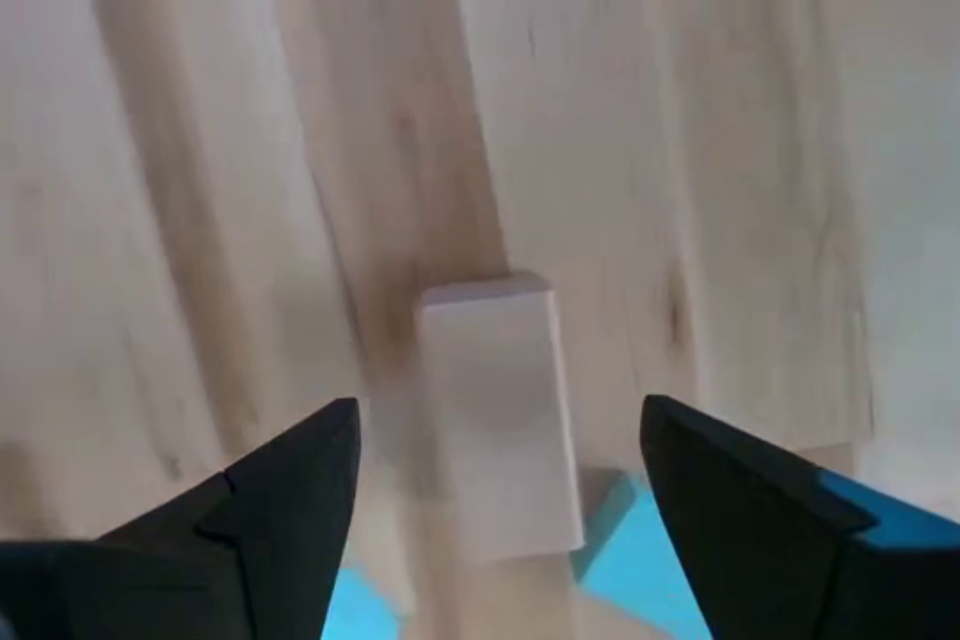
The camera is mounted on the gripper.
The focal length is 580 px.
Q1. Hey, is the teal block at pixel (628, 568) within 30 millimeters of your fingertips right now? (Y/N)
A1. N

